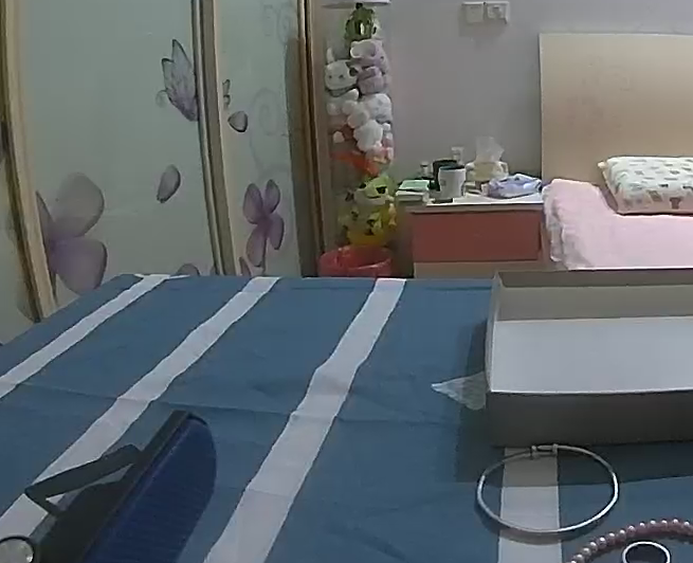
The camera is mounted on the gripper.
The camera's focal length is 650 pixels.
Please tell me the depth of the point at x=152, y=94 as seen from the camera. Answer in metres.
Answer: 1.44
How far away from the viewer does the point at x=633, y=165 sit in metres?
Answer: 2.06
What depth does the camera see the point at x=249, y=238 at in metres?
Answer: 1.97
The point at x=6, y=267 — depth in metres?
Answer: 0.94
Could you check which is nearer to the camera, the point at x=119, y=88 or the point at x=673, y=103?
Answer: point at x=119, y=88
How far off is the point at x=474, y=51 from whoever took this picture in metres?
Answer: 2.31
